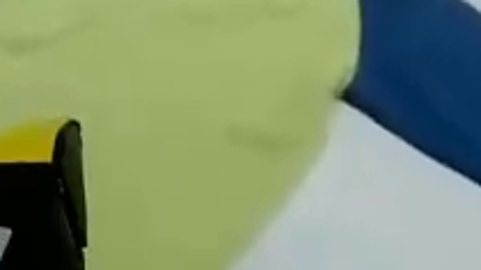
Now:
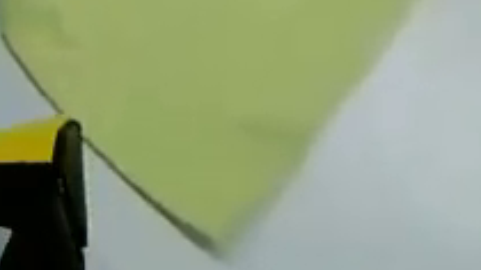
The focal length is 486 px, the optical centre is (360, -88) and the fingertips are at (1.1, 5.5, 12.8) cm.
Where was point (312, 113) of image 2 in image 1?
out of view
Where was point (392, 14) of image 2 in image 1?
[262, 216]
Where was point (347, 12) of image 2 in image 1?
[222, 210]
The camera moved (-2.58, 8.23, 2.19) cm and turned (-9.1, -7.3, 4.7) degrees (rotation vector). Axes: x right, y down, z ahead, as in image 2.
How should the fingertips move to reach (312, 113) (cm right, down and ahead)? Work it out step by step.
In image 1: out of view, so can't triangulate
Depth ≈ 19.3 cm
Right of the camera ≈ -2.0 cm
Down from the camera ≈ 8.5 cm
From the fingertips = (right, down, depth) − fingertips = (-2.0, 8.5, 19.3) − (1.1, 5.5, 12.8) = (-3.1, 3.0, 6.5) cm
Between the fingers? no
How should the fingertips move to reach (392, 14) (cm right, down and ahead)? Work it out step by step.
In image 1: (262, 216)
Lens distortion: too large to triangulate
Depth ≈ 23.1 cm
Right of the camera ≈ 1.5 cm
Down from the camera ≈ 5.0 cm
From the fingertips = (right, down, depth) − fingertips = (1.5, 5.0, 23.1) − (1.1, 5.5, 12.8) = (0.4, -0.5, 10.3) cm
Between the fingers? no
